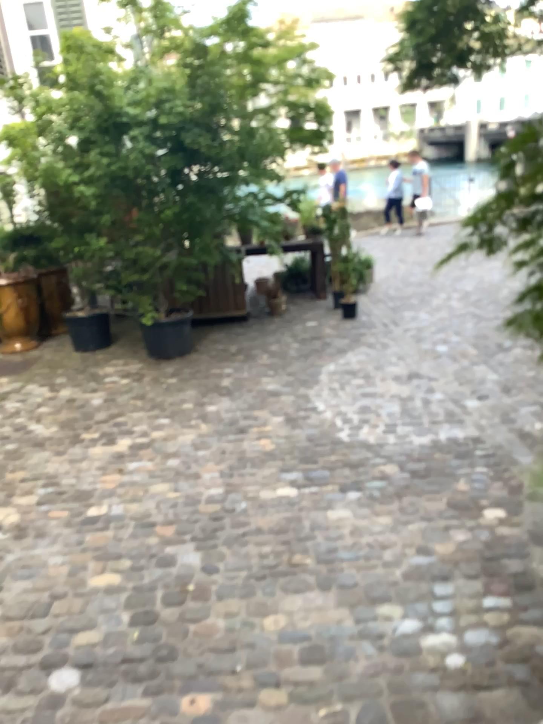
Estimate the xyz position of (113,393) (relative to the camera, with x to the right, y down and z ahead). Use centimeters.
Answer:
(-121, 30, 462)

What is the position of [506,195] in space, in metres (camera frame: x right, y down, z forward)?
(0.43, -0.29, 1.10)

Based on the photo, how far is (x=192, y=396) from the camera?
445 centimetres

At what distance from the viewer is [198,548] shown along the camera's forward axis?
8.44 feet

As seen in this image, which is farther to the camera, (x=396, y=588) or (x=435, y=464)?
(x=435, y=464)

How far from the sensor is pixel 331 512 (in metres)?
2.78

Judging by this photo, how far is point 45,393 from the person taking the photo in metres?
4.71

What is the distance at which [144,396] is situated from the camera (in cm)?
452

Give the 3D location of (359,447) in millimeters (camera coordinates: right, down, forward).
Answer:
(510, 532, 3426)

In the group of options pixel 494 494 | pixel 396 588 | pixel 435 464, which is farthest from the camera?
pixel 435 464

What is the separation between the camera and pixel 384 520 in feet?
8.82

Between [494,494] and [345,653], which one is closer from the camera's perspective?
[345,653]

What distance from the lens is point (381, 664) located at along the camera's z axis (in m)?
1.90

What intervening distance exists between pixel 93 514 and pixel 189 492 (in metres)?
0.48

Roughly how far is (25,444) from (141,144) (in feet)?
7.89

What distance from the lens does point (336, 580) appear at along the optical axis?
232cm

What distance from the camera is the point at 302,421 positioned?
384cm

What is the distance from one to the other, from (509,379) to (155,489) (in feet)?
8.60

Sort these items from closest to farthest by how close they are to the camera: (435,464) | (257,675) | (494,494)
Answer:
(257,675), (494,494), (435,464)

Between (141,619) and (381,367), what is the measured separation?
3.01 metres

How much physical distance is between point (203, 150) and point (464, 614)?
401 cm

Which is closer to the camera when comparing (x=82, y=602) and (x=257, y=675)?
(x=257, y=675)

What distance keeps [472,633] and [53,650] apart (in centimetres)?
143
